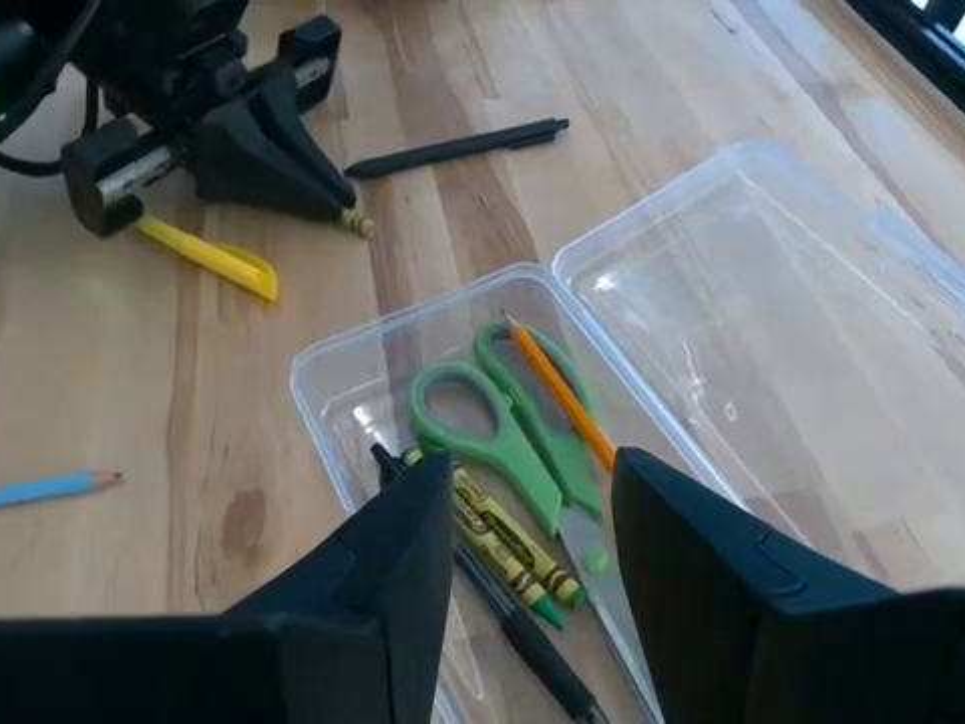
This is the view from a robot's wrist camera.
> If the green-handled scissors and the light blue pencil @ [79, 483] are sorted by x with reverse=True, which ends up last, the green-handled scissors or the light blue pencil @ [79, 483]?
the light blue pencil
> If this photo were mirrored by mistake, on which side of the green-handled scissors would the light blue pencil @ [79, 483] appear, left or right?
right
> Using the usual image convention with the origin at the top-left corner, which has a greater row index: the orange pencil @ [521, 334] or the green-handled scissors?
the green-handled scissors
